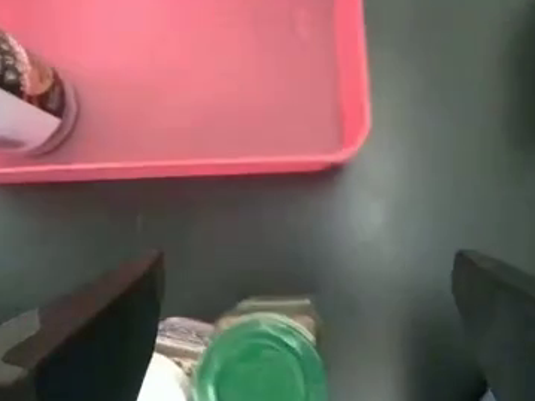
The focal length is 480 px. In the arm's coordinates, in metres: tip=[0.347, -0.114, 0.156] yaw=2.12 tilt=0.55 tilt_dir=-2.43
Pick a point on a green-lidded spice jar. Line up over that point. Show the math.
Green-lidded spice jar: pixel (261, 382)
Going straight down, the gripper lands at: (314, 274)
Offset right in the picture ≈ -0.017 m
Offset up in the picture ≈ -0.036 m
Picture right, in the arm's axes = (cos(yaw), sin(yaw)) = (cos(2.12), sin(2.12)) = (-0.522, 0.853)
Picture up, in the arm's axes = (-sin(yaw), cos(yaw)) = (-0.853, -0.522)
Move = offset right × picture right + offset up × picture up = -0.017 × (-0.522, 0.853) + (-0.036) × (-0.853, -0.522) = (0.040, 0.004) m
Target = tip + move = (0.347, -0.114) + (0.040, 0.004) = (0.387, -0.110) m
Length of the move = √(0.040² + 0.004²) = 0.040 m
Lined up to begin with (within 0.02 m)? 0.040 ≥ 0.02, so no
